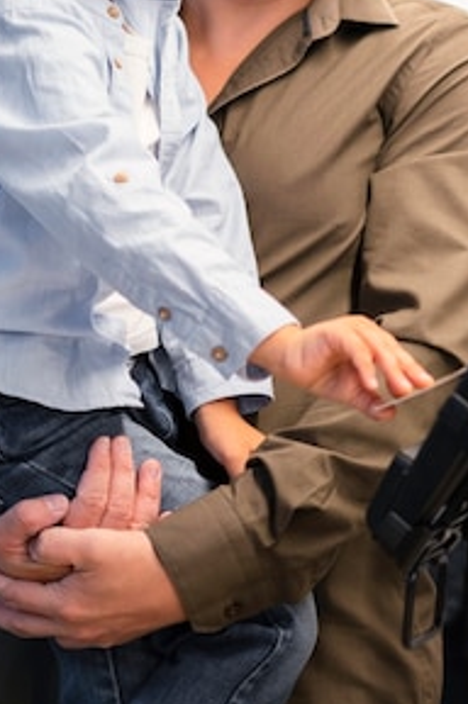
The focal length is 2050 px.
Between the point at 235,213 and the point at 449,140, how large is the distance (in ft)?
0.67

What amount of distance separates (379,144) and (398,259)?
0.14 meters

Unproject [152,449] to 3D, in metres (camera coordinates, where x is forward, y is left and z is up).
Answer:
(1.73, 0.07, -0.08)

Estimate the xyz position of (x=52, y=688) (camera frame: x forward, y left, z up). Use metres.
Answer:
(1.85, 0.16, -0.30)

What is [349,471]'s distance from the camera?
1678 millimetres

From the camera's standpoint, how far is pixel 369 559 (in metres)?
1.83

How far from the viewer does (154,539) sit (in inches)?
64.7

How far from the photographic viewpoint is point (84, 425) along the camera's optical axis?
1.68 metres

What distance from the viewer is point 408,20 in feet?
6.15

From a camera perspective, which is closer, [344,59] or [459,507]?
[459,507]

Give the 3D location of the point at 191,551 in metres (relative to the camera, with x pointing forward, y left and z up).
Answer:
(1.63, 0.03, -0.16)

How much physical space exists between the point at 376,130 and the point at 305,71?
90mm

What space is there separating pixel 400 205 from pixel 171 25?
0.26 m

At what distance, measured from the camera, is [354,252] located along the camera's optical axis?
1.80 m

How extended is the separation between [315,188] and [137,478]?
0.31m

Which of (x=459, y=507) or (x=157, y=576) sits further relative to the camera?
(x=157, y=576)

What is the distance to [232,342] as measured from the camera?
1.49m

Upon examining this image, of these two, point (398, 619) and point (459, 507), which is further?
point (398, 619)

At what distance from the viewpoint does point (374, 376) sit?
142cm

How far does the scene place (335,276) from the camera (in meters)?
1.80

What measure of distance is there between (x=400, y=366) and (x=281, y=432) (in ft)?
1.08
